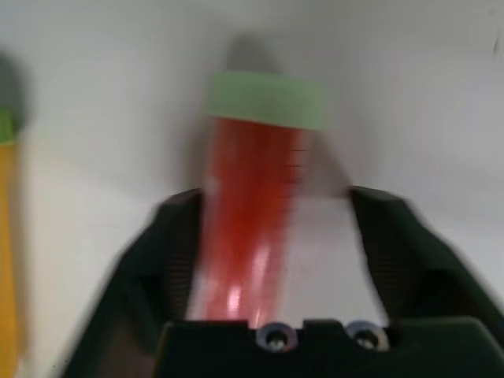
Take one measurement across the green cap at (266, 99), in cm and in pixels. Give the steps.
Physical size ≈ 1.3 cm
Opposite edges: (263, 122), (270, 75)
Apparent size = √((270 − 263)² + (122 − 75)²) = 48 px
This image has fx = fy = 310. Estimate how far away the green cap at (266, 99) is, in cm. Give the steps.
Depth = focal length × physical size / apparent size = 310 × 1.3 / 48 = 8.4 cm
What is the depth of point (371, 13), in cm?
9.8
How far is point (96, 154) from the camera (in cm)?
11.1
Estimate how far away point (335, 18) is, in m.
0.10
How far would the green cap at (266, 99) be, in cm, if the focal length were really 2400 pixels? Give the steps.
Depth = focal length × physical size / apparent size = 2400 × 1.3 / 48 = 65.0 cm
